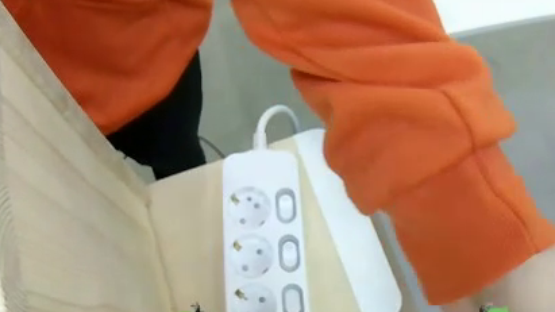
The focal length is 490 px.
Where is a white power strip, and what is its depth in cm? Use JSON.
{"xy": [263, 228], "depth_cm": 41.4}
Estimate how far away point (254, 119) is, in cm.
151.8
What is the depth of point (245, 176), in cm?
42.7
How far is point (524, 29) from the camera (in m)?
1.74
